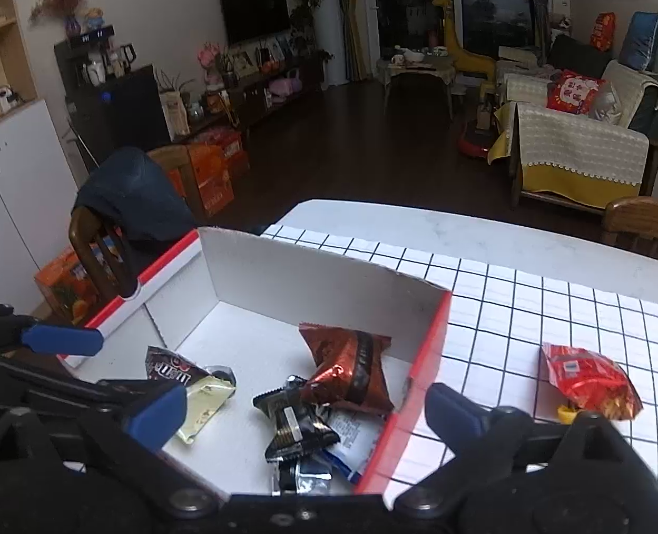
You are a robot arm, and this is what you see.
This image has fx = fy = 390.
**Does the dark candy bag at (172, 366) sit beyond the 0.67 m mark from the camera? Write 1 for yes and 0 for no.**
0

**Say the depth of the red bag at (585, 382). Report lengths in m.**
0.28 m.

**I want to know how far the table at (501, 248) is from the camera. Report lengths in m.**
0.52 m.

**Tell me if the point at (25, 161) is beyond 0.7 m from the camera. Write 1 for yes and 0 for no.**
1

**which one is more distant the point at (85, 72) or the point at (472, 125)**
The point at (472, 125).

